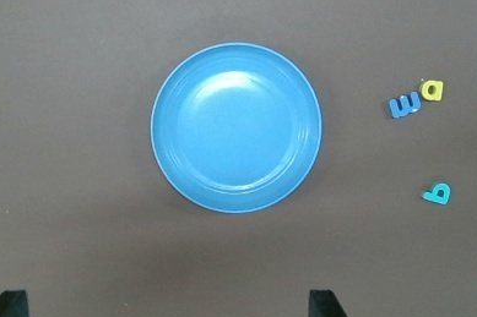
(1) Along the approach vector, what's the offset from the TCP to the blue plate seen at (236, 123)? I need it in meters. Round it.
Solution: 0.40 m
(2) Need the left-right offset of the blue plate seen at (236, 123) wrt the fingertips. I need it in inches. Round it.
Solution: right 2 in
